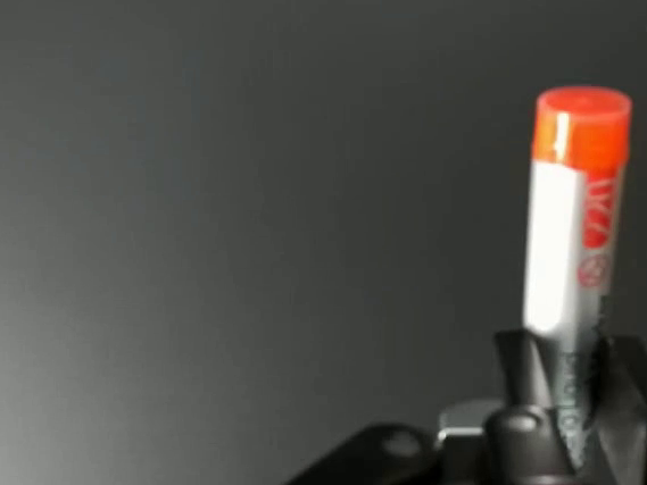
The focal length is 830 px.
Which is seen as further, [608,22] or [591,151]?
[608,22]

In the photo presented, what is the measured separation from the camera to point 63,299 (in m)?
0.28

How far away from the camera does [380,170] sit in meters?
0.28

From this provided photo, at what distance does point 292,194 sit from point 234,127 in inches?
1.16

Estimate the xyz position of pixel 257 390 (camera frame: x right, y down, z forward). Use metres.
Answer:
(-0.021, 0.048, 0.274)

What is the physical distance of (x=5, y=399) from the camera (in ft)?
0.91

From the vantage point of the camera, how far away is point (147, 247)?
0.28 meters

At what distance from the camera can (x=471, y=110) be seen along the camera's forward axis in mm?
282

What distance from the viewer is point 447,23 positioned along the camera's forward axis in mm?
286

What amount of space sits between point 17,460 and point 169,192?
9.9cm

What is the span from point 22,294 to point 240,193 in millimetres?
77

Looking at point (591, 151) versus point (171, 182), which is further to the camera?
point (171, 182)

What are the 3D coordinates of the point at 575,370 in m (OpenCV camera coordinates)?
(0.049, 0.025, 0.156)

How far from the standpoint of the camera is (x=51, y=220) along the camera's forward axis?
0.28 metres

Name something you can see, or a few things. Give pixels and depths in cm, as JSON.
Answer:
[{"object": "marker", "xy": [575, 228], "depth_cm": 14.1}]

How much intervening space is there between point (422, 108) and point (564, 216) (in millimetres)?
148

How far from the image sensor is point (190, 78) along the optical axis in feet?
0.95

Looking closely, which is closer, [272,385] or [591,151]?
[591,151]
